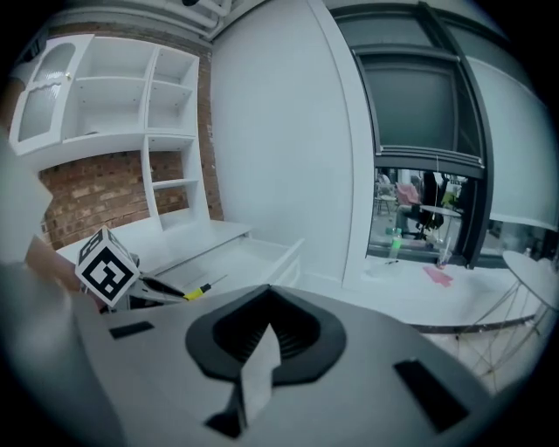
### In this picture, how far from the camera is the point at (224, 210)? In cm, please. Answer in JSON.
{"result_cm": 115.7}

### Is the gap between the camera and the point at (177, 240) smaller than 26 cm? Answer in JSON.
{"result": false}

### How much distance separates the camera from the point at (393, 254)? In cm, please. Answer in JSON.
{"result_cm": 69.9}

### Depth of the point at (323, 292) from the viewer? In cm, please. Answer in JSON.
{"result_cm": 69.0}

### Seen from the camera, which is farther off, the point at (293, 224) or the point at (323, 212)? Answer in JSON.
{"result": "point at (293, 224)"}

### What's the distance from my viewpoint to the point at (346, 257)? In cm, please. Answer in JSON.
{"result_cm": 68.2}

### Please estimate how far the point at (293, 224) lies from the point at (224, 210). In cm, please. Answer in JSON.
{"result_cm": 67.7}

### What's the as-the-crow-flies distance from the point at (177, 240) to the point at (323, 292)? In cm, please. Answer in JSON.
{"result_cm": 79.0}

